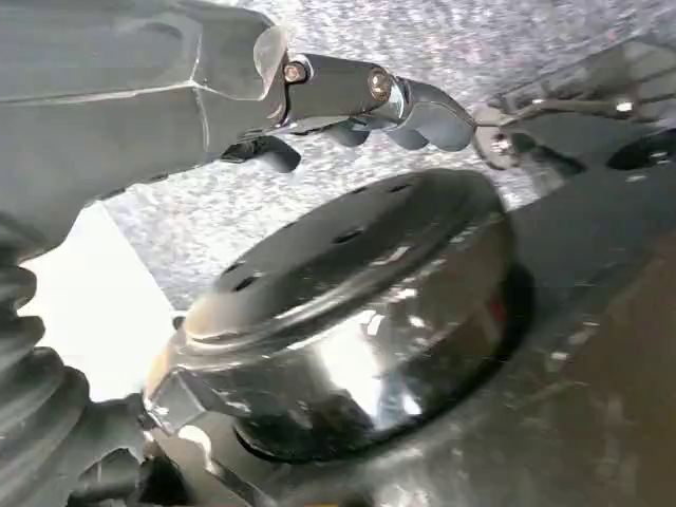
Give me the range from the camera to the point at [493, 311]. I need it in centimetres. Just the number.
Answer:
11.2
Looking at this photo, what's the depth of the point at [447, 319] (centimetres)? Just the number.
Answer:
10.5
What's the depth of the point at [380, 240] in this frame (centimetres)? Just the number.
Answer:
11.1
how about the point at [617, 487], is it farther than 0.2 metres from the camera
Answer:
no
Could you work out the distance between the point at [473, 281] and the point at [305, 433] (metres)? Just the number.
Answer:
0.054
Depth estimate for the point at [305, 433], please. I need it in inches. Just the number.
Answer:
4.3
